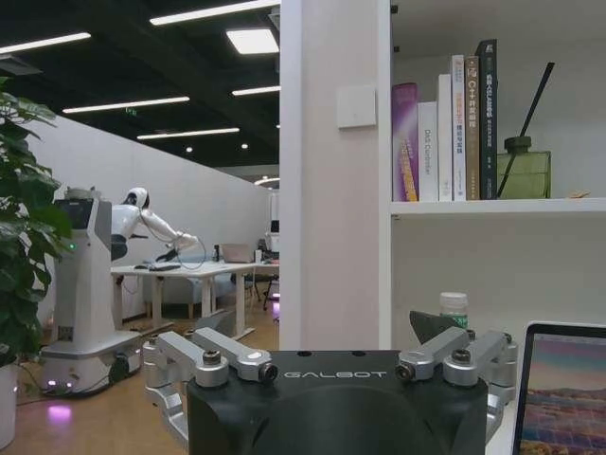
Distance of the point at column 108, row 242 from the lens (m)? Round it.
=> 2.5 meters
Measure how far the point at column 89, row 139 and the laptop @ column 563, row 389 are from each other. I need it in m. Round it.
=> 4.1 meters
How much more remote from the camera is the point at column 89, row 139 than the laptop @ column 563, row 389 (m)? Round it.
=> 3.2 meters
What's the camera depth reading for the point at column 196, row 217 (m)? Round it.
=> 5.1 meters
Depth-wise, which is further back, the point at column 243, row 46 or the point at column 491, row 205?
=> the point at column 243, row 46
The point at column 400, row 81 and the point at column 44, row 81: which is further from the camera?
=> the point at column 44, row 81
How far off is the point at column 196, row 217 from the point at column 44, row 81 (m)? Round it.
=> 3.6 meters
